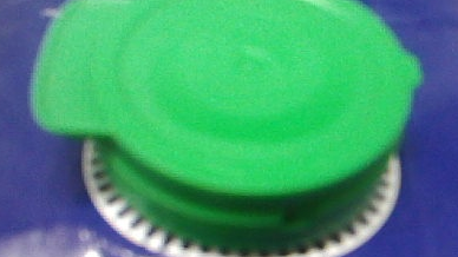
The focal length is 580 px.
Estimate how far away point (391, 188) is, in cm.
6.1
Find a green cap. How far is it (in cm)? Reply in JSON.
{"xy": [243, 96], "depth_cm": 5.7}
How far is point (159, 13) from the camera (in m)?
0.06
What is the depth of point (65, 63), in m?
0.06
